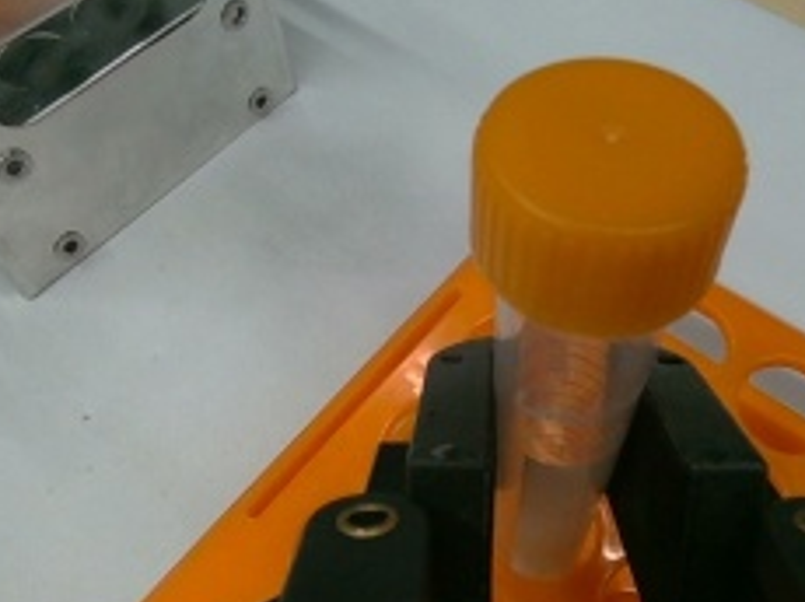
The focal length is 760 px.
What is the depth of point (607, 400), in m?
0.074
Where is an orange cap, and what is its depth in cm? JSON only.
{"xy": [607, 180], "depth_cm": 5.4}
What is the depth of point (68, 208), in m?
0.197
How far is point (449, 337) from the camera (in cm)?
14.3
